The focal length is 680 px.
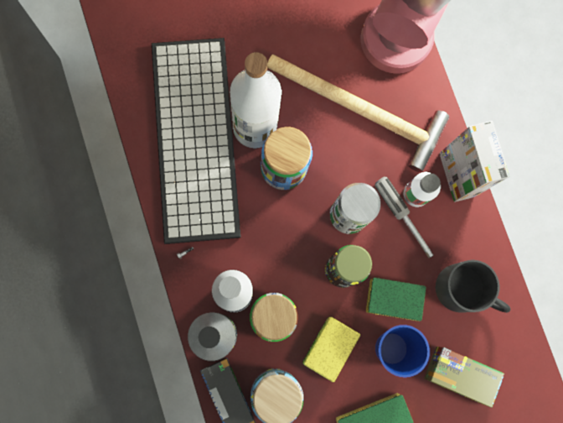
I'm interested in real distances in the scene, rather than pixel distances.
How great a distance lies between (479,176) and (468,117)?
101.0cm

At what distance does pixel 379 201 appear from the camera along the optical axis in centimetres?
106.8

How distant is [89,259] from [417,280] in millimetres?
734

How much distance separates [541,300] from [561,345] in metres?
0.13

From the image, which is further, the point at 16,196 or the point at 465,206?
the point at 465,206

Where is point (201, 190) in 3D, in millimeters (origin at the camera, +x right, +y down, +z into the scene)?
(-136, -36, 1164)

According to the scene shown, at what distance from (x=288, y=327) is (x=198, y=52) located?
0.51 m

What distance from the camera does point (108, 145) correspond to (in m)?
1.95

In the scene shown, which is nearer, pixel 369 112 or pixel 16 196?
pixel 16 196

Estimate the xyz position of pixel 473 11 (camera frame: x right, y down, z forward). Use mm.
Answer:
(576, -599, 2060)

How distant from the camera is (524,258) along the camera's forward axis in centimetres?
194.7

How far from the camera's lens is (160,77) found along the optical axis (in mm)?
1192

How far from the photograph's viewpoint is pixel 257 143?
1.17 meters

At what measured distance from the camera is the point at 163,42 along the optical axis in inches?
47.52

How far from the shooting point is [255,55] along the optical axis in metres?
0.91

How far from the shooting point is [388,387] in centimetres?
114.2

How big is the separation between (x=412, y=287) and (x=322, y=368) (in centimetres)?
20.2

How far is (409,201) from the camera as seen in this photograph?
3.865 feet

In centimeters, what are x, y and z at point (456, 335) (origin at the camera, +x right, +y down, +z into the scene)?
(29.5, 20.9, 116.1)

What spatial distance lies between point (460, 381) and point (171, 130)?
0.64m
